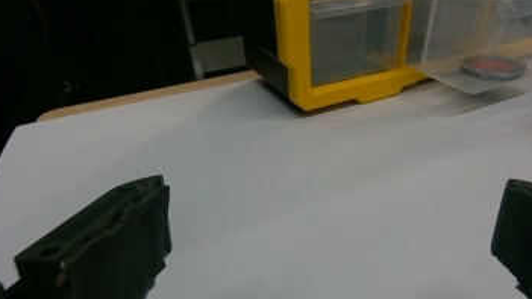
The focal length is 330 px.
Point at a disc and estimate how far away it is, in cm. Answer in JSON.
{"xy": [491, 67], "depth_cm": 29.5}
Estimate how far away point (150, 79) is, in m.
1.44
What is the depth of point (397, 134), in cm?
29.9
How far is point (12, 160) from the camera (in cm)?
29.5
